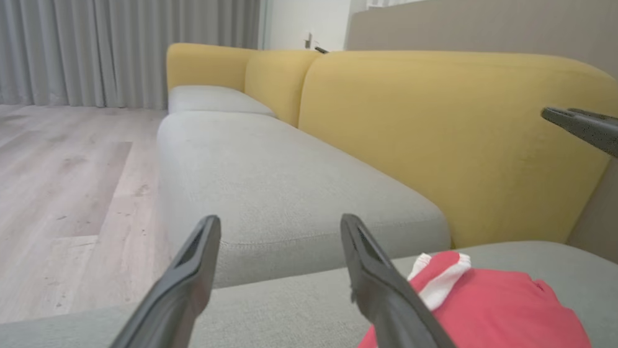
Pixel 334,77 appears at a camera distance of 1.27 metres.
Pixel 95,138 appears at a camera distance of 1.90 metres.
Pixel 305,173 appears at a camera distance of 0.70 metres.
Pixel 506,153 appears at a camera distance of 0.64 metres.
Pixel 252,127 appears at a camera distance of 1.08 metres.
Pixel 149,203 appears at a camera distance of 1.19 metres.
